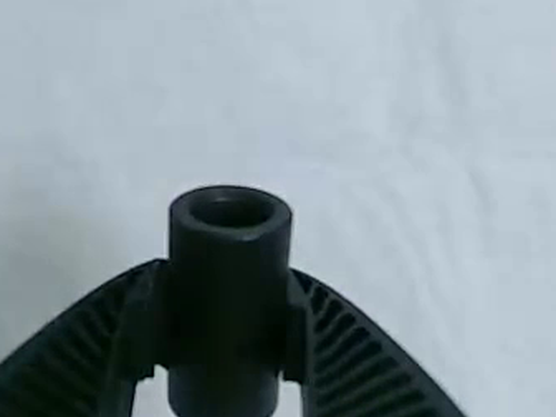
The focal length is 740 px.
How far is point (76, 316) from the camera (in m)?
0.116
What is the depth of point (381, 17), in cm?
21.9
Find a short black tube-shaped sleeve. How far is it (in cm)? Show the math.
Position in the image: (229, 237)
Endpoints: (168, 308), (287, 312)
Size in the image = sqrt((287 - 168)^2 + (312 - 308)^2) = 119 px
Physical size: about 2.0 cm
Distance = focal length * physical size / size in the image = 740 * 2.0 / 119 = 12.4 cm
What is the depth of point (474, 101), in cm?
21.1
